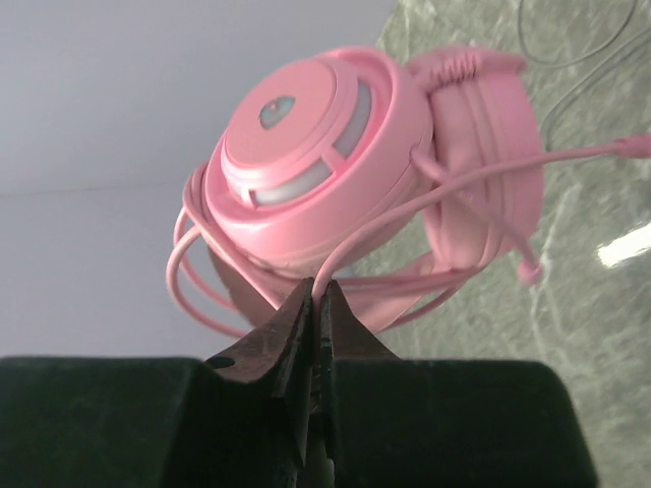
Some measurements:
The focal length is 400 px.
Please estimate how far pixel (46, 278) lies from the earcup at pixel (304, 153).
A. 1732 millimetres
B. 677 millimetres
C. 423 millimetres
D. 1083 millimetres
=> B.
If I'm looking through this camera, how far away is pixel (65, 59)?
A. 283 millimetres
B. 514 millimetres
=> B.
How far is pixel (209, 332) from pixel (122, 163)?
A. 779 millimetres
B. 515 millimetres
C. 341 millimetres
=> C.
Pick the nearer of the earcup at pixel (304, 153) and pixel (46, 278).
A. pixel (46, 278)
B. the earcup at pixel (304, 153)
=> B.
From this vantage point, how far off is pixel (209, 332)?
A. 679 millimetres
B. 1477 millimetres
C. 3212 millimetres
=> A.
How much further away from here is pixel (136, 345) than pixel (546, 182)?
A. 731 millimetres
B. 202 millimetres
C. 106 millimetres
D. 385 millimetres
=> B.
Is pixel (576, 302) less than 900 millimetres out from the lens?
A. Yes
B. No
=> A.
